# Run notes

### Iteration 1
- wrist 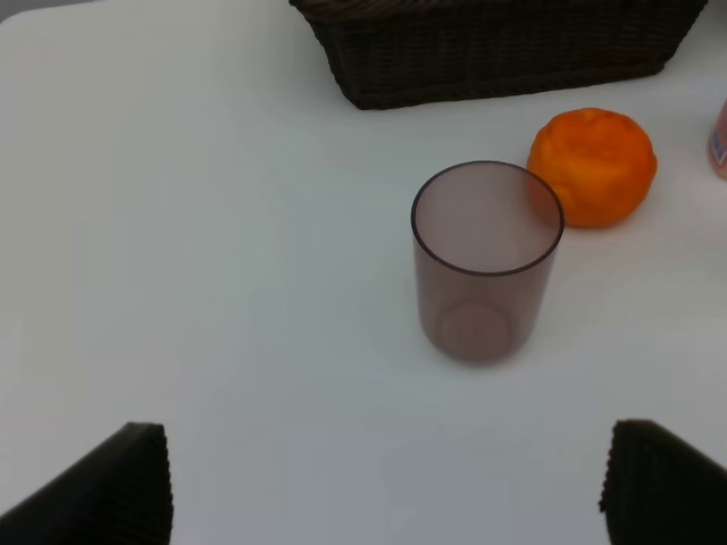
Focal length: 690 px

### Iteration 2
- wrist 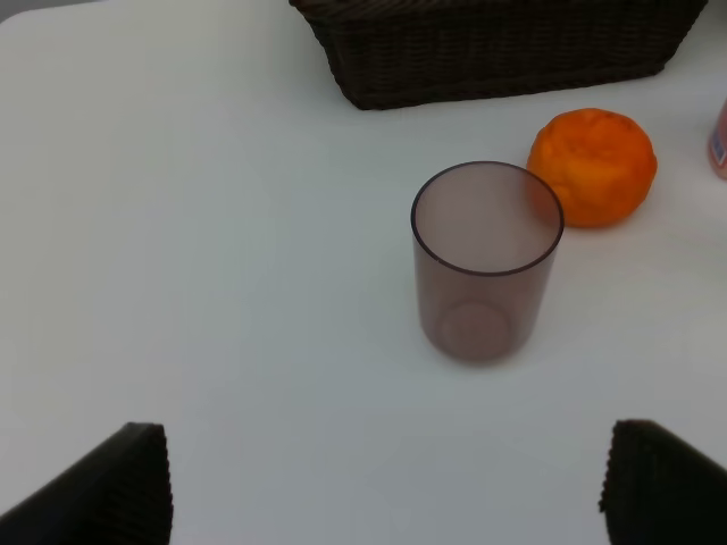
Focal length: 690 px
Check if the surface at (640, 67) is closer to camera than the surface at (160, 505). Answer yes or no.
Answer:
no
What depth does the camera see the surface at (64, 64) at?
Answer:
roughly 570 mm
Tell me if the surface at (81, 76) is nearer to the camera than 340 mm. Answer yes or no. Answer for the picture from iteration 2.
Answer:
no
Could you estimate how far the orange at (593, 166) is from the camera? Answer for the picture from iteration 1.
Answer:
roughly 413 mm
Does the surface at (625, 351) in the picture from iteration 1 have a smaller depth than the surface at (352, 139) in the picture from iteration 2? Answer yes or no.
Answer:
yes
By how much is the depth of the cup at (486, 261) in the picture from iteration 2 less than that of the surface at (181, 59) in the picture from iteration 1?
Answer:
171 mm
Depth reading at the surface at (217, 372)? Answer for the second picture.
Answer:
roughly 402 mm
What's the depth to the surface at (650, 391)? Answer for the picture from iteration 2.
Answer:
roughly 379 mm
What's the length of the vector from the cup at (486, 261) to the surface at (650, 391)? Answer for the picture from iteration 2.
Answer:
roughly 112 mm
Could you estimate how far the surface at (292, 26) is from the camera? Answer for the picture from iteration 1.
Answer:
roughly 579 mm
